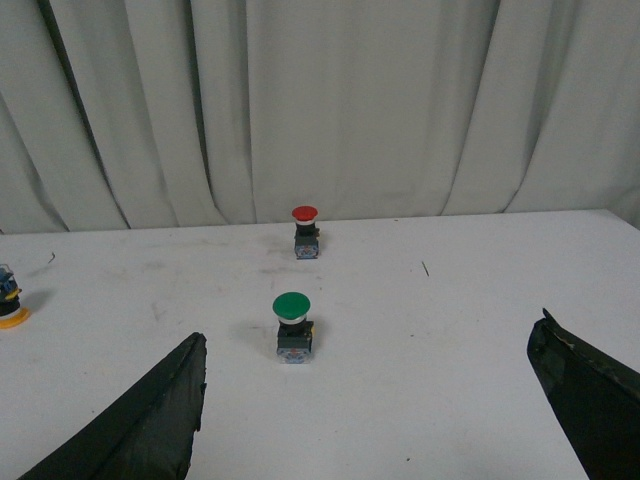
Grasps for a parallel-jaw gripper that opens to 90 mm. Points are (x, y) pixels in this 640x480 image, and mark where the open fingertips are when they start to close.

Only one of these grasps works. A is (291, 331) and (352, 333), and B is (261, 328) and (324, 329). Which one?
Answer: B

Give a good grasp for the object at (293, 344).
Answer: [[265, 328], [320, 323]]

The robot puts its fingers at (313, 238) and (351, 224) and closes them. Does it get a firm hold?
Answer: No

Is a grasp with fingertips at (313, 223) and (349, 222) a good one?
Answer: No

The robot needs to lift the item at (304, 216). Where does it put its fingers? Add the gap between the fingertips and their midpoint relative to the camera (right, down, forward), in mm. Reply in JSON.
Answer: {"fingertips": [[286, 230], [324, 228]], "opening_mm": 56, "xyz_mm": [-23, -23, 596]}

